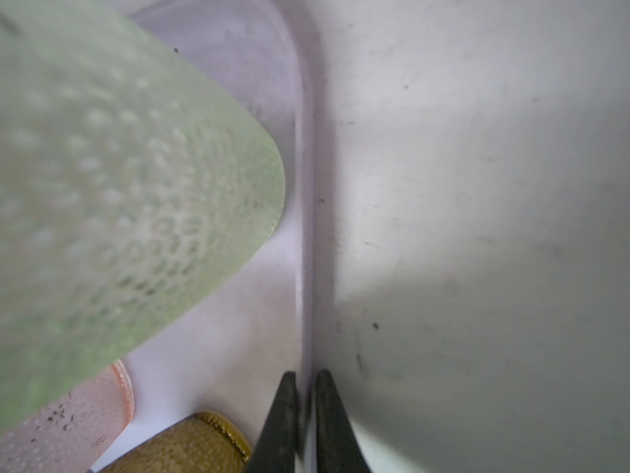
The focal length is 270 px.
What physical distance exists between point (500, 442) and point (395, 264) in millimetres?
53

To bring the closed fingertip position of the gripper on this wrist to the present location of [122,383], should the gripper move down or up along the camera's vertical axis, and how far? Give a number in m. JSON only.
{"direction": "down", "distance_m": 0.030}

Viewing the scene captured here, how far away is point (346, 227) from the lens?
3.24 inches

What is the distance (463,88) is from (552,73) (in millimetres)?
16

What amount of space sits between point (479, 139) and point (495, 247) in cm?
2.5

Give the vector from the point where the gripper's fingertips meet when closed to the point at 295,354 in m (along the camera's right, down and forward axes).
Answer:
(-0.003, -0.009, 0.002)

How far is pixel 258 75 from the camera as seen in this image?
7.9 cm

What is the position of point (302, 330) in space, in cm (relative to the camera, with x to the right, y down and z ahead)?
(-0.4, 3.0, 9.0)

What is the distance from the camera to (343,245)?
0.276 ft

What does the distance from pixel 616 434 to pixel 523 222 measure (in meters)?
0.050

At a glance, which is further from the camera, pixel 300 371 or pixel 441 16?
pixel 300 371

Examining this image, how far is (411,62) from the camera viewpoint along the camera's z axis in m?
0.065

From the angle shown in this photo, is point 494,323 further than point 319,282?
No

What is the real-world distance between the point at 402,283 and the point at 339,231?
2.3cm

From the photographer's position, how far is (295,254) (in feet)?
0.295

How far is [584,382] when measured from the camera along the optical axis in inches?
2.51

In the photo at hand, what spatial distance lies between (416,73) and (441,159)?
0.067 feet

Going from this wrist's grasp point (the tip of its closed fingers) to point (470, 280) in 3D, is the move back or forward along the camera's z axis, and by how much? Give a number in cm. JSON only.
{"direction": "back", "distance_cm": 2.5}

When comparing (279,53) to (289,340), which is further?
(289,340)

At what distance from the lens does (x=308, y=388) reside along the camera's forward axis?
0.093 metres

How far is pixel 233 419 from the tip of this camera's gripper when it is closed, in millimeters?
47

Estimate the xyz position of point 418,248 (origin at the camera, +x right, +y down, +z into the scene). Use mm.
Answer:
(28, 3, 74)

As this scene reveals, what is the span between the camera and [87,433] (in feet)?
0.433

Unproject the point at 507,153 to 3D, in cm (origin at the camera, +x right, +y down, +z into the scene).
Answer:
(4.4, -1.8, 6.1)

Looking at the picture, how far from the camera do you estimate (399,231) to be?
2.96 inches
